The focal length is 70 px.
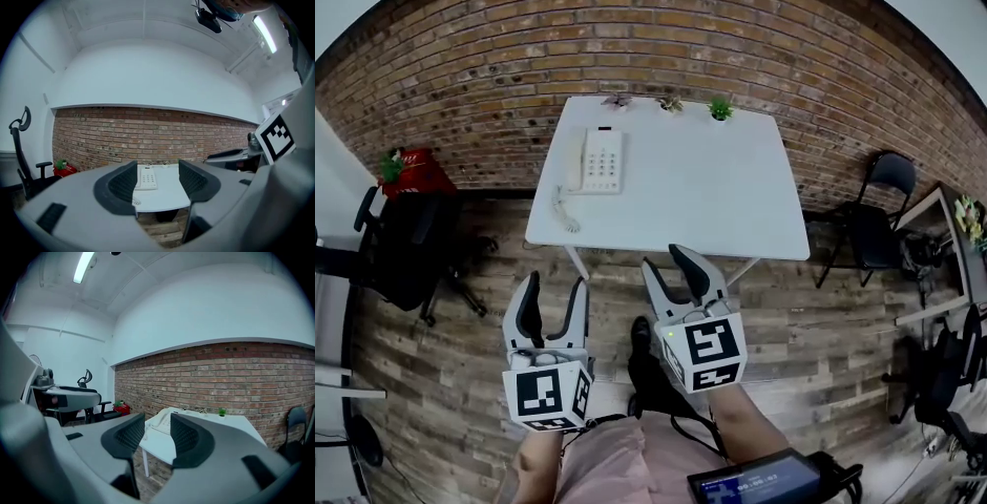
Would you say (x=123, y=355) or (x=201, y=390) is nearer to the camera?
(x=201, y=390)

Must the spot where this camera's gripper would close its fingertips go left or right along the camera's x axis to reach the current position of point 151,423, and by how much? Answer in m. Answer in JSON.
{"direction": "left", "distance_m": 0.035}

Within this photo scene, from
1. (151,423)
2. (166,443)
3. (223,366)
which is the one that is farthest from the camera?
(223,366)

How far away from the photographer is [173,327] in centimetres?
71.9

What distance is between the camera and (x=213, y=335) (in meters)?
0.491

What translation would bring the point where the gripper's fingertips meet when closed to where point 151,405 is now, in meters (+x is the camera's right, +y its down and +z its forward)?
(-0.077, 0.357, 0.915)

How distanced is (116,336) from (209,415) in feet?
7.702

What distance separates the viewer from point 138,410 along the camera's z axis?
1188mm

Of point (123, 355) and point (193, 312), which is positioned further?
point (123, 355)

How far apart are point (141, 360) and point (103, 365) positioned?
1252 millimetres

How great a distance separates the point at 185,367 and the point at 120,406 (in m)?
1.326

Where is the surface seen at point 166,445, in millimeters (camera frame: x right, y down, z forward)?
(44, 338, 288)

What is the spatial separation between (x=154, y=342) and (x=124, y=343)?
2.749ft

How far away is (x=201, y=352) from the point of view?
0.680 metres

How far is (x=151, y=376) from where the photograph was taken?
105.7 cm

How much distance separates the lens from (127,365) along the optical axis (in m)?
1.464

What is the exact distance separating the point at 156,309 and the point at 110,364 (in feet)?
5.203

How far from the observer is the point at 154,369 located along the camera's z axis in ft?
3.392

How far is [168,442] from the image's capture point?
1.010ft

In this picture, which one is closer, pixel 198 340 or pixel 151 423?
pixel 151 423

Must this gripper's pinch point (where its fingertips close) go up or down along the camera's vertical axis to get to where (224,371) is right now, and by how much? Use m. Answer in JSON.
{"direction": "up", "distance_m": 0.102}

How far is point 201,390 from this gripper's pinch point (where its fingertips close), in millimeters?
713

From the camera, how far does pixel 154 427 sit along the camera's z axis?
1.373ft

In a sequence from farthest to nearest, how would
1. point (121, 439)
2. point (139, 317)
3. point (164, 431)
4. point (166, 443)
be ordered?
point (139, 317) > point (164, 431) > point (166, 443) > point (121, 439)

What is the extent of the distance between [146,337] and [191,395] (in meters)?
0.919

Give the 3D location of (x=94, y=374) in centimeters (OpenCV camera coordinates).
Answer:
(-155.4, -6.0, 151.4)

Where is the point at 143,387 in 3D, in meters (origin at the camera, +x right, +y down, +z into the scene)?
(-0.223, 0.171, 1.145)
